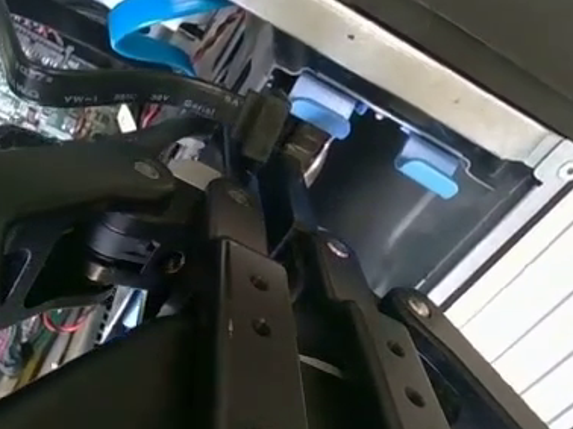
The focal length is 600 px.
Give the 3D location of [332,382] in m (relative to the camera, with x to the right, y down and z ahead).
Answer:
(0.007, 0.026, 0.095)

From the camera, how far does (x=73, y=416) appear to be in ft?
0.219

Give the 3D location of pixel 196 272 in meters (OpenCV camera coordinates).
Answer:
(-0.016, 0.010, 0.102)

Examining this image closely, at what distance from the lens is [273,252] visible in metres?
0.130

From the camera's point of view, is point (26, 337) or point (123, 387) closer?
point (123, 387)

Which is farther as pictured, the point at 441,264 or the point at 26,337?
the point at 26,337

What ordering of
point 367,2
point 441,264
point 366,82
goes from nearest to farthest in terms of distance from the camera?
point 367,2, point 366,82, point 441,264

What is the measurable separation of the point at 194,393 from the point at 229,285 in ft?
0.061

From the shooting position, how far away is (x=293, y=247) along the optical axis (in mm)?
128

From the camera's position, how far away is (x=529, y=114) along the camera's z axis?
0.136 metres

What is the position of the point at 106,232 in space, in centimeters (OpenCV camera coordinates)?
(-3.2, 0.3, 10.5)

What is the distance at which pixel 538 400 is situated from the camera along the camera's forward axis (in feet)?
1.445

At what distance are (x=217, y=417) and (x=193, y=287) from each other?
3.5 cm

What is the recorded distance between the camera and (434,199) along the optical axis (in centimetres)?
19.4

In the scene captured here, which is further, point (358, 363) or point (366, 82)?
point (366, 82)

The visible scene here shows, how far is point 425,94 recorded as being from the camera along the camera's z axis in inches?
5.23

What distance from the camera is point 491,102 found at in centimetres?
13.4

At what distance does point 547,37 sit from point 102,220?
9.7 cm

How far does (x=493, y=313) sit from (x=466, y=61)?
296mm

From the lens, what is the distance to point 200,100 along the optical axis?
0.136 m

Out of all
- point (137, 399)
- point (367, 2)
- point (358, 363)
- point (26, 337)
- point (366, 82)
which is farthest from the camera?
point (26, 337)

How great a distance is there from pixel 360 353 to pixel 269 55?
8.4 cm
